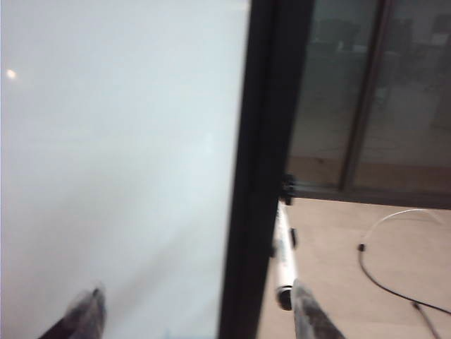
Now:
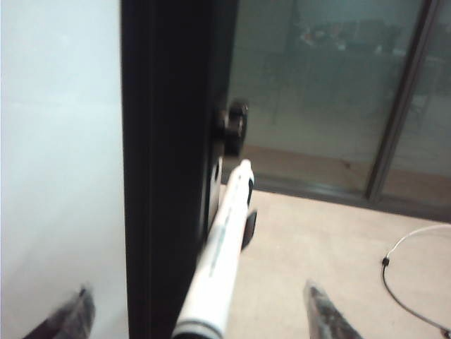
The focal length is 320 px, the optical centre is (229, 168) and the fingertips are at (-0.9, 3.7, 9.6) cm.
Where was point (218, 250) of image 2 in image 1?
[283, 252]
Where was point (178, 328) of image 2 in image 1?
[278, 290]
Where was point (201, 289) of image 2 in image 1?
[283, 272]
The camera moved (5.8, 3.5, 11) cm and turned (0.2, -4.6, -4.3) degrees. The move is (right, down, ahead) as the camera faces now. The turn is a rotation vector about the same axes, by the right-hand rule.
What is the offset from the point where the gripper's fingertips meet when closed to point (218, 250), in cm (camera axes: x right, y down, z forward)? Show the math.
Match in image 1: (283, 252)
Lens distortion: small
Corrected for the turn = (283, 252) rotated by (-0.2, 4.6, 4.3) degrees = (303, 259)
Disparity in x = 303 - 218 = 85 px
Pixels from centre = 303 - 229 = 74 px
Depth = (focal length × move right - pixels from centre × move ahead) / disparity = (320 × 5.8 - 74 × 11) / 85 = (1856 - 814) / 85 = 1042 / 85 = 12.3 cm
Right of the camera = (x - centre x) × depth / focal length = (218 - 229) × 12.3 / 320 = -0.4 cm
Down from the camera = (y - centre y) × depth / focal length = (250 - 168) × 12.3 / 320 = 3.2 cm
From the fingertips = (right, down, depth) - fingertips = (-0.4, 3.2, 12.3) - (-0.9, 3.7, 9.6) = (0.5, -0.5, 2.7) cm
Between the fingers? no
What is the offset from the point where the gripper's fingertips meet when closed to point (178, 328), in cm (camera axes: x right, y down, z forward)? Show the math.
Match in image 1: (278, 290)
Lens distortion: small
Corrected for the turn = (278, 290) rotated by (-0.2, 4.6, 4.3) degrees = (295, 297)
Disparity in x = 295 - 178 = 117 px
Pixels from centre = 295 - 229 = 66 px
Depth = (focal length × move right - pixels from centre × move ahead) / disparity = (320 × 5.8 - 66 × 11) / 117 = (1856 - 726) / 117 = 1130 / 117 = 9.7 cm
Right of the camera = (x - centre x) × depth / focal length = (178 - 229) × 9.7 / 320 = -1.5 cm
Down from the camera = (y - centre y) × depth / focal length = (328 - 168) × 9.7 / 320 = 4.8 cm
From the fingertips = (right, down, depth) - fingertips = (-1.5, 4.8, 9.7) - (-0.9, 3.7, 9.6) = (-0.6, 1.1, 0.1) cm
Between the fingers? yes
